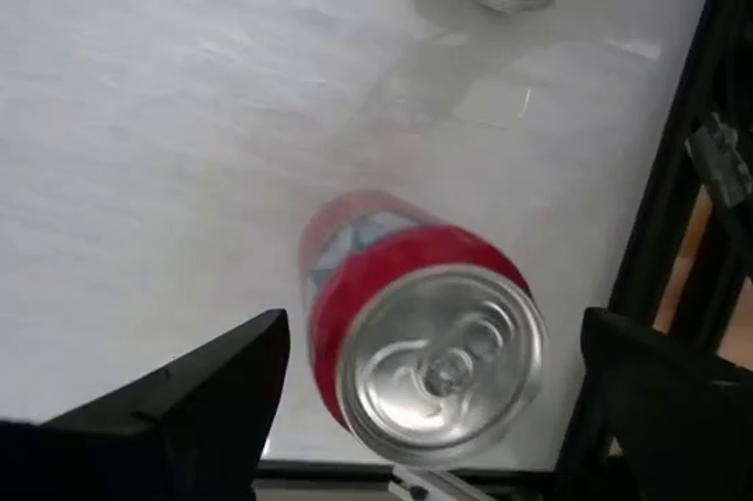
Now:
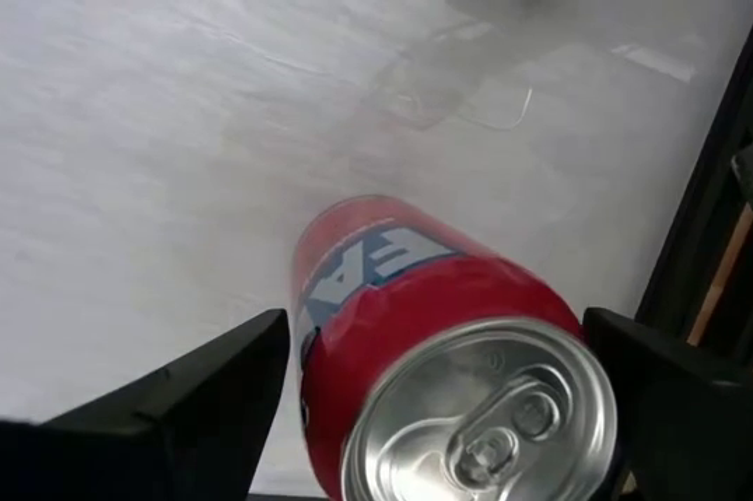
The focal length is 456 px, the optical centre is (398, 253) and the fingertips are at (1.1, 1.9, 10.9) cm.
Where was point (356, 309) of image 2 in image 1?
[345, 267]
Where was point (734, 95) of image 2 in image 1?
[685, 86]
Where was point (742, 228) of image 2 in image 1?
[702, 215]
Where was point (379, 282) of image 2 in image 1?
[362, 247]
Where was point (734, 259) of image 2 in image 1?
[698, 244]
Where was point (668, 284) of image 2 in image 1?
[638, 263]
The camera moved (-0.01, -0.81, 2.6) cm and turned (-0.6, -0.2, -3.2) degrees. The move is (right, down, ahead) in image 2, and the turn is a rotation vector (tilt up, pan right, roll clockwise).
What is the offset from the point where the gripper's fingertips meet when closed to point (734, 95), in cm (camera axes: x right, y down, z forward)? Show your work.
Match in image 1: (685, 86)
Lens distortion: small
Without the rotation = (685, 86) rotated by (0.6, 0.2, 3.2) degrees = (697, 97)
Disparity in x = 697 - 734 = -37 px
Pixels from centre = 697 - 398 = 299 px
Depth = (focal length × move right - pixels from centre × move ahead) / disparity = (456 × (-0.01) - 299 × 2.6) / (-37) = (-4.56 - 777.4) / (-37) = -781.96 / (-37) = 21.1 cm
Right of the camera ≈ 15.8 cm
Down from the camera ≈ -7.4 cm
Offset = (right, down, depth) - fingertips = (15.8, -7.4, 21.1) - (1.1, 1.9, 10.9) = (14.7, -9.3, 10.2) cm
Between the fingers? no
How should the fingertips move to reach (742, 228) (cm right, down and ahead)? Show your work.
Match in image 1: (702, 215)
Lens distortion: small
Without the rotation = (702, 215) rotated by (0.6, 0.2, 3.2) degrees = (706, 227)
Disparity in x = 706 - 742 = -36 px
Pixels from centre = 706 - 398 = 308 px
Depth = (focal length × move right - pixels from centre × move ahead) / disparity = (456 × (-0.01) - 308 × 2.6) / (-36) = (-4.56 - 800.8) / (-36) = -805.36 / (-36) = 22.4 cm
Right of the camera ≈ 17.1 cm
Down from the camera ≈ -1.2 cm
Offset = (right, down, depth) - fingertips = (17.1, -1.2, 22.4) - (1.1, 1.9, 10.9) = (16.0, -3.1, 11.5) cm
Between the fingers? no
